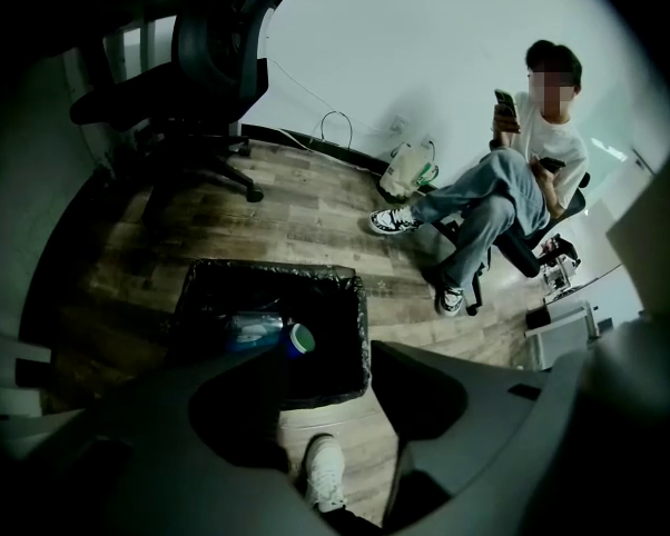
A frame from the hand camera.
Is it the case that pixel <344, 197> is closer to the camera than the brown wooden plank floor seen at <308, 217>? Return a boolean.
False
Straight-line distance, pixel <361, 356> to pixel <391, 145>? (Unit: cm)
Approx. 121.7cm
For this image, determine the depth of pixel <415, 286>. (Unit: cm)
Approx. 76.4cm
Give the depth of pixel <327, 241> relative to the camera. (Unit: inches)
Approx. 26.7in
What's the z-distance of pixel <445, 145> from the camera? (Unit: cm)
Approx. 89.7cm
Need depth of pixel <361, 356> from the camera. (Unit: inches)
Approx. 9.0in
